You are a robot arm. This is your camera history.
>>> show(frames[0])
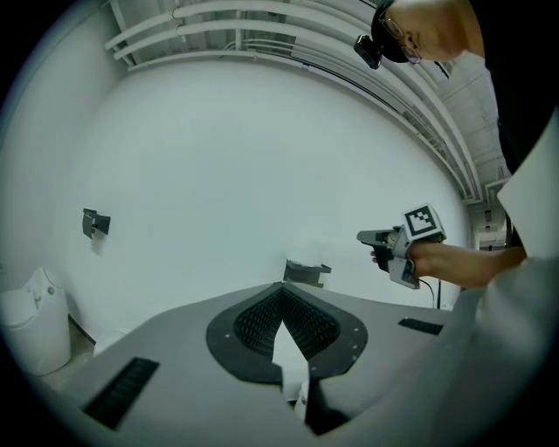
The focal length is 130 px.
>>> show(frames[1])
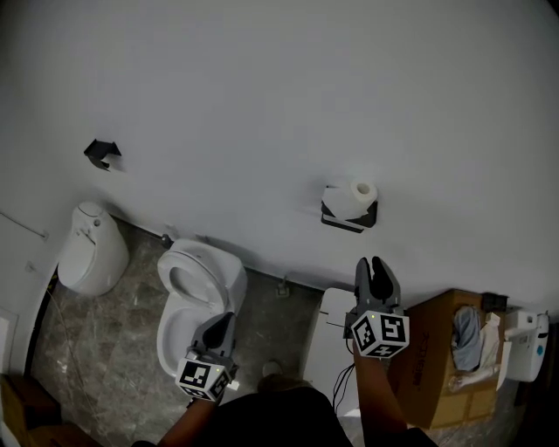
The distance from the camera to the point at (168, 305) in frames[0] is 42.8 cm.
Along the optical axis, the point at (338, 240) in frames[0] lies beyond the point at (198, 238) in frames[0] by 12.4 cm.
